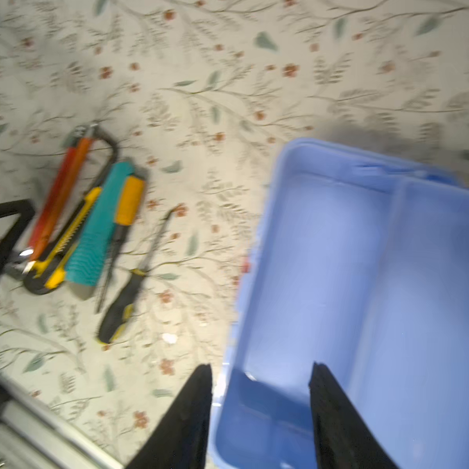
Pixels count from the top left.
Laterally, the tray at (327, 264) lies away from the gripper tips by 0.073 meters to the right.
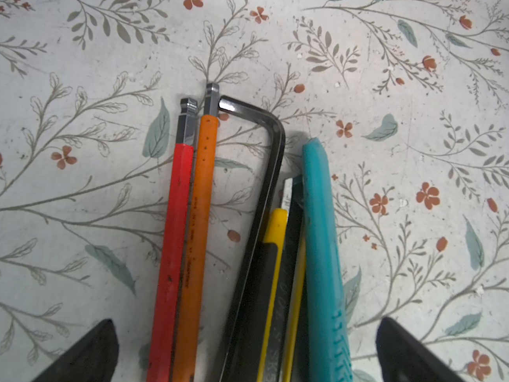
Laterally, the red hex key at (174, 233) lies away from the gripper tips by 0.036 meters to the left.
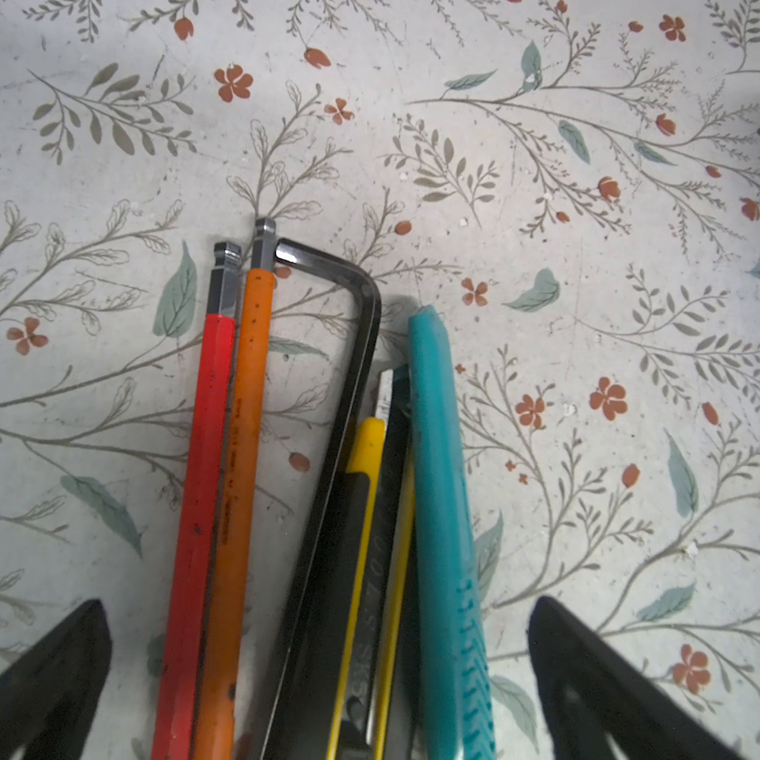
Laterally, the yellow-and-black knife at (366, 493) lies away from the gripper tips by 0.017 meters to the right.
